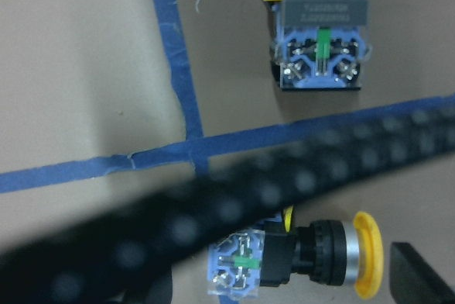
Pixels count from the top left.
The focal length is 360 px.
If I want the fingers aimed exactly at the yellow button at (317, 266), how do I shift them without going forward?
right: 18 mm / down: 7 mm

